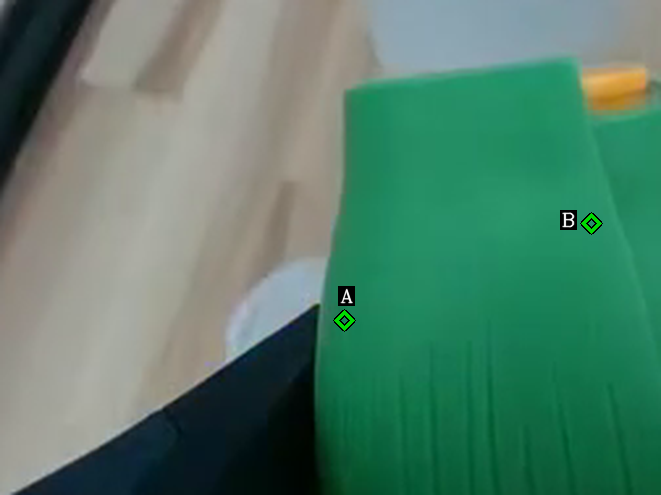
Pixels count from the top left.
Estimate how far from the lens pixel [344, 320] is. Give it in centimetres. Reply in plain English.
Roughly 8.3 centimetres from the viewpoint.
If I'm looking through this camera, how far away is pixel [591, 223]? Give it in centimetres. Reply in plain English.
Roughly 7.4 centimetres from the viewpoint.
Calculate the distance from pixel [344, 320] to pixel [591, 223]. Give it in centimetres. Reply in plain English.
Roughly 2.5 centimetres.
